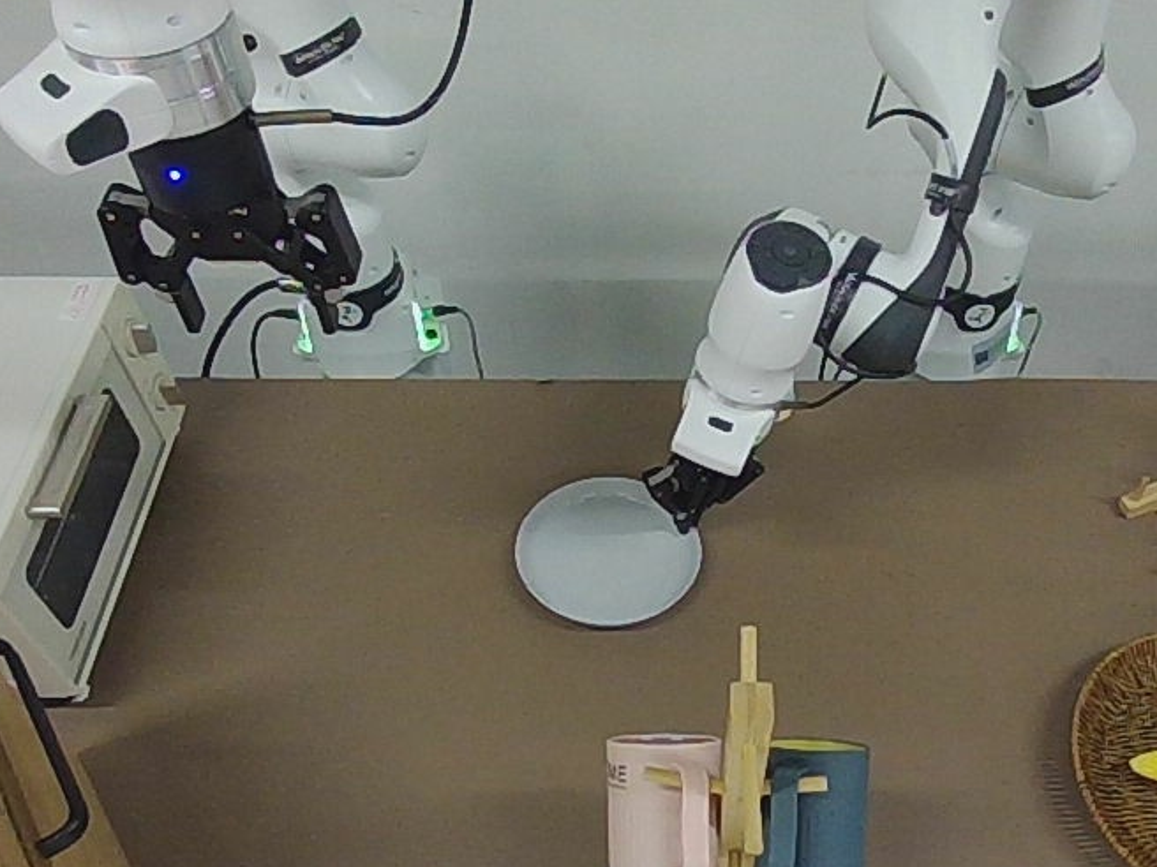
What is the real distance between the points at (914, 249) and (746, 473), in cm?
27.5
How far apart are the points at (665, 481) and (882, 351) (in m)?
0.24
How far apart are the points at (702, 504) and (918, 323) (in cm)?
29.0
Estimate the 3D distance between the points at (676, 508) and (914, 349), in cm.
28.1
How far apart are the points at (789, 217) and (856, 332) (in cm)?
11.4
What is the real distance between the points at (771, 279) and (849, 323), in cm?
11.0
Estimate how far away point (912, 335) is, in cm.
91.0
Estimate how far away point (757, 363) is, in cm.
88.3
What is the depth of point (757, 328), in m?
0.86
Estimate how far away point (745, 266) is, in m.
0.84
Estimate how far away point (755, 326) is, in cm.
85.6
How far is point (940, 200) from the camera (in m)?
0.89
